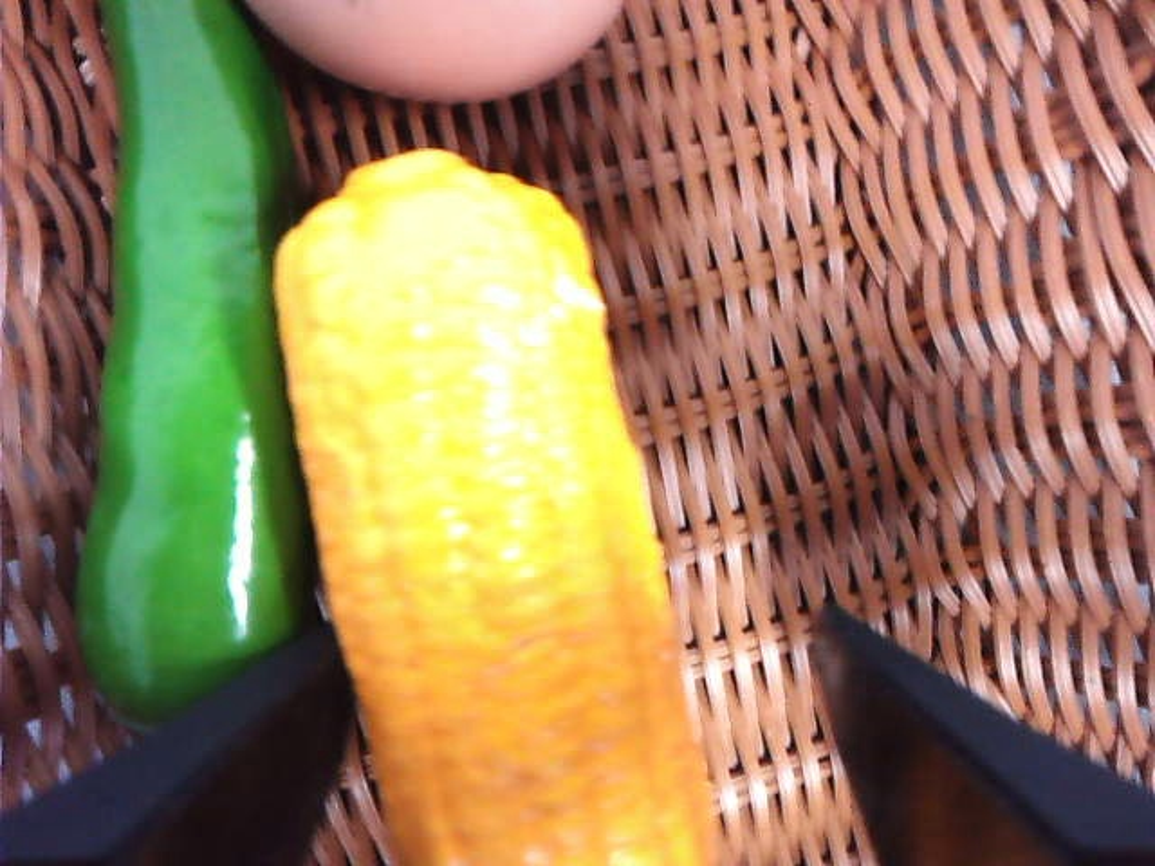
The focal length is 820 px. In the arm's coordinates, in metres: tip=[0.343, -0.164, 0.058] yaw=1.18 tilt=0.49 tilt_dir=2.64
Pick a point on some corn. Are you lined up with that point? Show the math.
Corn: pixel (489, 543)
Going straight down, the gripper lands at: (597, 630)
Gap right in the picture ≈ -0.014 m
Gap up in the picture ≈ 0.014 m
Picture right, in the arm's axes = (cos(yaw), sin(yaw)) = (cos(1.18), sin(1.18)) = (0.381, 0.925)
Picture up, in the arm's axes = (-sin(yaw), cos(yaw)) = (-0.925, 0.381)
Move = gap right · picture right + gap up · picture up = -0.014 · (0.381, 0.925) + 0.014 · (-0.925, 0.381) = (-0.018, -0.008) m
Goal = tip + move = (0.343, -0.164) + (-0.018, -0.008) = (0.325, -0.172) m
Distance to move = √((-0.018)² + (-0.008)²) = 0.01970 m
Lined up (within 0.02 m)? 0.01970 < 0.02, so yes
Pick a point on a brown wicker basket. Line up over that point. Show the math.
Brown wicker basket: pixel (867, 271)
Going straight down, the gripper lands at: (597, 630)
Gap right in the picture ≈ 0.050 m
Gap up in the picture ≈ 0.062 m
Picture right, in the arm's axes = (cos(yaw), sin(yaw)) = (cos(1.18), sin(1.18)) = (0.381, 0.925)
Picture up, in the arm's axes = (-sin(yaw), cos(yaw)) = (-0.925, 0.381)
Move = gap right · picture right + gap up · picture up = 0.050 · (0.381, 0.925) + 0.062 · (-0.925, 0.381) = (-0.038, 0.070) m
Goal = tip + move = (0.343, -0.164) + (-0.038, 0.070) = (0.305, -0.094) m
Distance to move = √((-0.038)² + 0.070²) = 0.080 m
Lined up already (within 0.02 m)? 0.080 ≥ 0.02, so no
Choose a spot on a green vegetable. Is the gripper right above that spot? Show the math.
Green vegetable: pixel (183, 361)
Going straight down, the gripper lands at: (597, 630)
Gap right in the picture ≈ -0.056 m
Gap up in the picture ≈ 0.037 m
Picture right, in the arm's axes = (cos(yaw), sin(yaw)) = (cos(1.18), sin(1.18)) = (0.381, 0.925)
Picture up, in the arm's axes = (-sin(yaw), cos(yaw)) = (-0.925, 0.381)
Move = gap right · picture right + gap up · picture up = -0.056 · (0.381, 0.925) + 0.037 · (-0.925, 0.381) = (-0.056, -0.038) m
Goal = tip + move = (0.343, -0.164) + (-0.056, -0.038) = (0.287, -0.202) m
Distance to move = √((-0.056)² + (-0.038)²) = 0.068 m
Lined up (within 0.02 m)? 0.068 ≥ 0.02, so no
